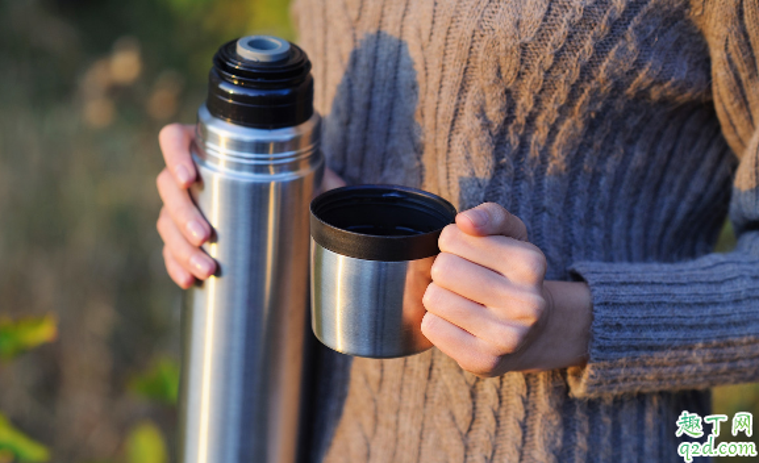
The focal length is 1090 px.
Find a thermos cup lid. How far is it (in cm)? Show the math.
Position in the image: (380, 222)
Edges: (311, 220), (451, 222)
Size in the image = √((451 - 311)² + (222 - 220)²) = 140 px
Actual size ≈ 7.4 cm
Distance from the camera = focal length × actual size / size in the image = 1090 × 7.4 / 140 = 57.6 cm
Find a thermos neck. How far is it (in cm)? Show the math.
Position in the image: (257, 146)
Edges: (197, 141), (318, 151)
Size in the image = √((318 - 197)² + (151 - 141)²) = 121 px
Actual size ≈ 6.5 cm
Distance from the camera = focal length × actual size / size in the image = 1090 × 6.5 / 121 = 58.6 cm
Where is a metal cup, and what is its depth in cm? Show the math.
Position in the image: (374, 267)
Edges: (359, 355), (386, 186)
Size in the image = √((386 - 359)² + (355 - 186)²) = 171 px
Actual size ≈ 8.6 cm
Distance from the camera = focal length × actual size / size in the image = 1090 × 8.6 / 171 = 54.8 cm
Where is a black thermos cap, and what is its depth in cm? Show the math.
Position in the image: (261, 83)
Edges: (209, 76), (312, 90)
Size in the image = √((312 - 209)² + (90 - 76)²) = 104 px
Actual size ≈ 5.5 cm
Distance from the camera = focal length × actual size / size in the image = 1090 × 5.5 / 104 = 57.6 cm
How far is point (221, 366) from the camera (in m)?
0.63
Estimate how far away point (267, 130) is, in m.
0.58
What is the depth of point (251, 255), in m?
0.60
